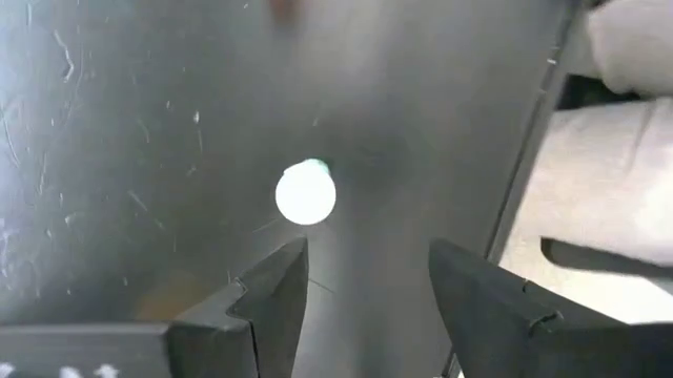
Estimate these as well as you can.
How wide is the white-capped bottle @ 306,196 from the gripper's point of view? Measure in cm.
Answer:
It's about 2.8 centimetres across.
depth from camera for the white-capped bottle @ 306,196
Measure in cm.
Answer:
Roughly 15.7 centimetres.
